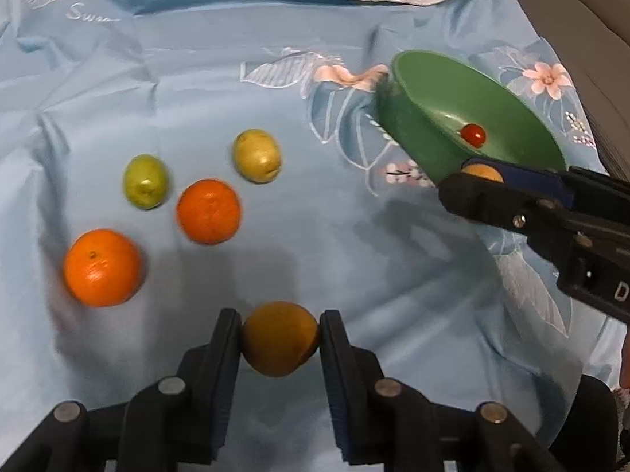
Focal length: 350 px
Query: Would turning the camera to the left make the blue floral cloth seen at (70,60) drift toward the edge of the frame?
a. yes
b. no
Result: b
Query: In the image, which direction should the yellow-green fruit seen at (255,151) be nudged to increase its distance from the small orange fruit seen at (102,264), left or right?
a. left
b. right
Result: b
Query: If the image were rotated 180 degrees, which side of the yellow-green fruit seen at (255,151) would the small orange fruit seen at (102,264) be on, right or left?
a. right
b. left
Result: a
